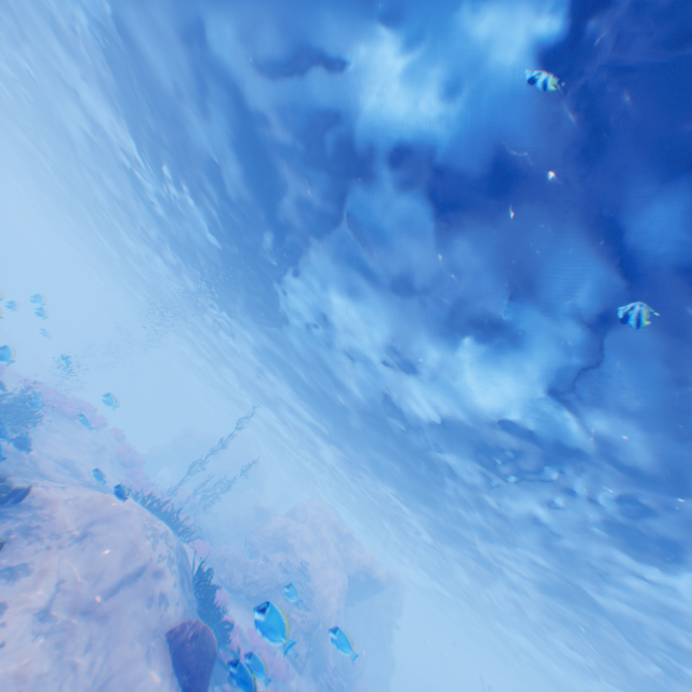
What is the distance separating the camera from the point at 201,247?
19.7 m

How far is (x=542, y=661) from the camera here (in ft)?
98.3

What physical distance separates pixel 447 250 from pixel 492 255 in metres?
1.21

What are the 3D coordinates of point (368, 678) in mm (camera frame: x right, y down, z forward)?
(1822, 27327, 28438)

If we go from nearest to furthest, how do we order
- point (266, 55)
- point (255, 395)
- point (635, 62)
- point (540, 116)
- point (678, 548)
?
point (635, 62) → point (540, 116) → point (266, 55) → point (678, 548) → point (255, 395)

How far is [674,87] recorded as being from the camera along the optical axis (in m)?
4.93

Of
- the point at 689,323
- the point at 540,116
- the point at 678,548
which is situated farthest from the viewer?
the point at 678,548

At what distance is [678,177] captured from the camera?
5488 mm

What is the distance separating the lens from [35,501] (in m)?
8.93

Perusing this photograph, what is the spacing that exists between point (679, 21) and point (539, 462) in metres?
11.8

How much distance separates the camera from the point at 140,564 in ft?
29.3

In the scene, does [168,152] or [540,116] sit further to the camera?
[168,152]

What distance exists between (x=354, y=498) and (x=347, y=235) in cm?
3252

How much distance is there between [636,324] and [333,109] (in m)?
8.08

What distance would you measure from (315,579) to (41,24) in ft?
104

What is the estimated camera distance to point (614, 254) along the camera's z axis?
265 inches

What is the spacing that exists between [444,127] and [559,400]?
7.89 meters

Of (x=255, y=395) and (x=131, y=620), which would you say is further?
(x=255, y=395)

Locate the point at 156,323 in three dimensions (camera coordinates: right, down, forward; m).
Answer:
(-25.49, -2.98, 46.47)

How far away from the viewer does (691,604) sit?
476 inches

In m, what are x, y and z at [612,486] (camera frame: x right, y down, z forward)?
(8.34, 4.38, 10.83)

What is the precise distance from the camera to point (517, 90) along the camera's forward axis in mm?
6078

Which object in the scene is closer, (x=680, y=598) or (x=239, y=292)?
(x=680, y=598)
